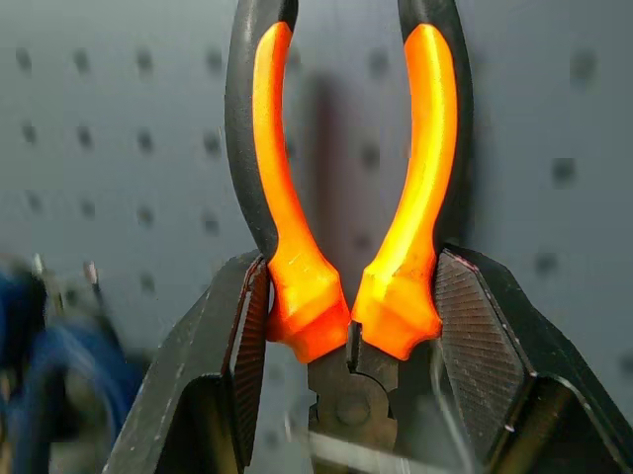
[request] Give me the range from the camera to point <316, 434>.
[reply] 9.4 cm
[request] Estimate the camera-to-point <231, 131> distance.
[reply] 8.2 cm
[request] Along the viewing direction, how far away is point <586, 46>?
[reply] 11.3 cm
